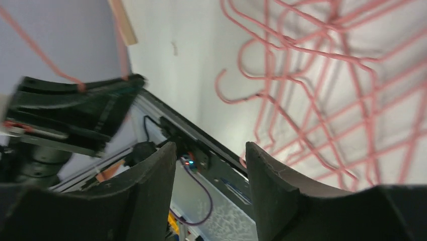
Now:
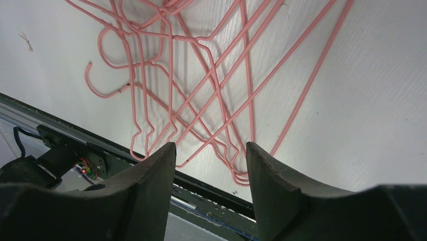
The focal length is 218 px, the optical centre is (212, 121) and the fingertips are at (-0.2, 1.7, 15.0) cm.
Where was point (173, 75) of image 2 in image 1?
[315, 93]
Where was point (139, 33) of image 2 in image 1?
[290, 48]
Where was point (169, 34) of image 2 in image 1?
[328, 52]
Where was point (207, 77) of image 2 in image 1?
[358, 101]
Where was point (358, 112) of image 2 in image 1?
out of view
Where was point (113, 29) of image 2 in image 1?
[260, 42]
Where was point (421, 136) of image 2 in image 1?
out of view
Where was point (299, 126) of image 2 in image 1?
out of view
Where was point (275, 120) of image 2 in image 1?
out of view
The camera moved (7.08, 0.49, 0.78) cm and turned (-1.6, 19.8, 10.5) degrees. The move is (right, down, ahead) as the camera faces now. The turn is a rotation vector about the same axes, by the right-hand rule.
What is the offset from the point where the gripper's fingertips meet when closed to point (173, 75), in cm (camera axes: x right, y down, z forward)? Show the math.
Match in image 1: (315, 93)
Lens distortion: small
Corrected for the turn = (315, 93) rotated by (1.6, -19.8, -10.5) degrees = (227, 79)
Disparity in x = 227 - 173 = 54 px
Pixels from centre = 227 - 212 = 15 px
Depth = (focal length * move right - pixels from centre * move ahead) / disparity = (218 * 7.08 - 15 * 0.78) / 54 = (1543.44 - 11.7) / 54 = 1531.74 / 54 = 28.4 cm
Right of the camera = (x - centre x) * depth / focal length = (173 - 212) * 28.4 / 218 = -5.1 cm
Down from the camera = (y - centre y) * depth / focal length = (75 - 121) * 28.4 / 218 = -6.0 cm
From the fingertips = (right, down, depth) - fingertips = (-5.1, -6.0, 28.4) - (-0.2, 1.7, 15.0) = (-4.9, -7.7, 13.4) cm
Is that point where the fingertips would close? no
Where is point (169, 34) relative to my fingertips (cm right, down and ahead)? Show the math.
Match in image 1: (328, 52)
Lens distortion: small
Corrected for the turn = (328, 52) rotated by (1.6, -19.8, -10.5) degrees = (231, 41)
Disparity in x = 231 - 169 = 62 px
Pixels from centre = 231 - 212 = 19 px
Depth = (focal length * move right - pixels from centre * move ahead) / disparity = (218 * 7.08 - 19 * 0.78) / 62 = (1543.44 - 14.82) / 62 = 1528.62 / 62 = 24.7 cm
Right of the camera = (x - centre x) * depth / focal length = (169 - 212) * 24.7 / 218 = -4.9 cm
Down from the camera = (y - centre y) * depth / focal length = (34 - 121) * 24.7 / 218 = -9.9 cm
From the fingertips = (right, down, depth) - fingertips = (-4.9, -9.9, 24.7) - (-0.2, 1.7, 15.0) = (-4.7, -11.6, 9.7) cm
Is that point where the fingertips would close? no
